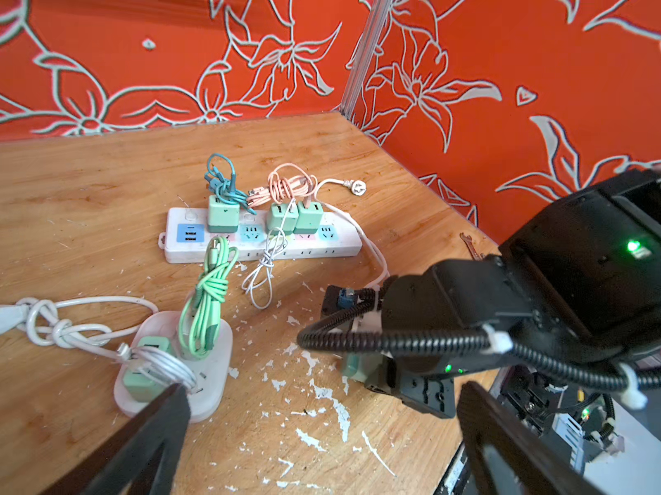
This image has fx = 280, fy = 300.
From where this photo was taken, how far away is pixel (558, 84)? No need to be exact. 22 inches.
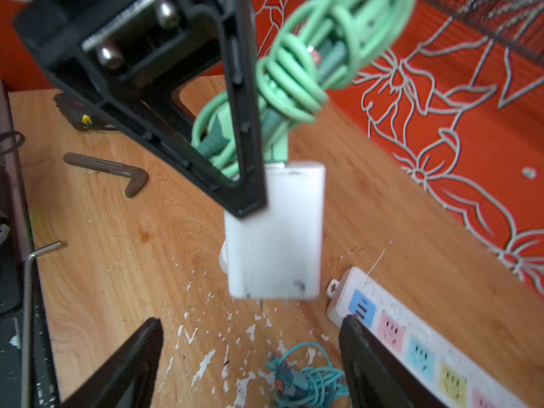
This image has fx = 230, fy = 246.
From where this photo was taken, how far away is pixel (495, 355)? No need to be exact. 15 inches.
